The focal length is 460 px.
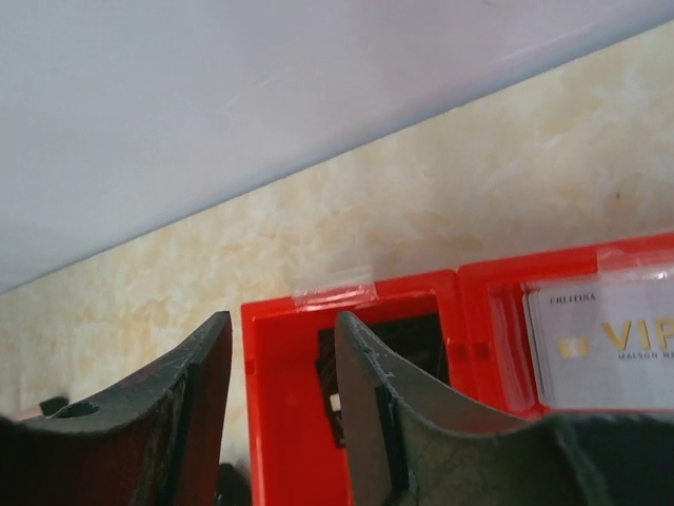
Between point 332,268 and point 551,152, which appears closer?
point 551,152

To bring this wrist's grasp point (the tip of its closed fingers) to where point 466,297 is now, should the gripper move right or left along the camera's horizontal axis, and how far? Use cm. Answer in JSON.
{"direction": "right", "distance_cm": 6.8}

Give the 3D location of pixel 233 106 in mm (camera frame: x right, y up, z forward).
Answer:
(-61, 85, 261)

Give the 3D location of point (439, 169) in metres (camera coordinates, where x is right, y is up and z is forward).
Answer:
(0.061, 0.051, 0.282)

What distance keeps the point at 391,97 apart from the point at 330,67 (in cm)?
5.1

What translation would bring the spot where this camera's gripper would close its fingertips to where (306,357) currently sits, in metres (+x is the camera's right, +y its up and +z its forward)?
(0.000, -0.039, 0.115)

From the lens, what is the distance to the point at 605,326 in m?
0.204

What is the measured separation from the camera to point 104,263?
18.20 inches

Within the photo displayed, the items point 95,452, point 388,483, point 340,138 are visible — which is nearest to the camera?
point 95,452

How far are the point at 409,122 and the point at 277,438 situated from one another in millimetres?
206

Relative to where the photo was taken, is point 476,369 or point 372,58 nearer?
point 476,369

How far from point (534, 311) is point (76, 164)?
11.60 inches

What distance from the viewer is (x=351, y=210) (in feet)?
1.021

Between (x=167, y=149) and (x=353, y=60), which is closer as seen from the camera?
(x=353, y=60)

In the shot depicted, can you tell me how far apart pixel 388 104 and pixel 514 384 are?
0.176 m

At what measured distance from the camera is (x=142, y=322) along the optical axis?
41.7 cm

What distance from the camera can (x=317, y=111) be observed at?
0.280 m

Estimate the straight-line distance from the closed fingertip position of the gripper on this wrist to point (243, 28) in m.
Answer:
0.136

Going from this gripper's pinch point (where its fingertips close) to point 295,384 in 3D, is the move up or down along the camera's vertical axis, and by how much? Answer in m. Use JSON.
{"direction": "down", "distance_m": 0.052}

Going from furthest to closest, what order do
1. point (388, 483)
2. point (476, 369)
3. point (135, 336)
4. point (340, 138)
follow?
point (135, 336) → point (340, 138) → point (476, 369) → point (388, 483)

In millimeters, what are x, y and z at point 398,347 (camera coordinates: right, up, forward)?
(33, -51, 252)

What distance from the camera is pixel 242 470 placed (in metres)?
0.328

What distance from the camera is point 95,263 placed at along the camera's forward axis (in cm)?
47.2

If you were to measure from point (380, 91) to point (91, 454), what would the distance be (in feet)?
0.848

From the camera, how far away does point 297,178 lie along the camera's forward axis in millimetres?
338

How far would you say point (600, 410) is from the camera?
206mm

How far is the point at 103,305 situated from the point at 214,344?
41.0cm
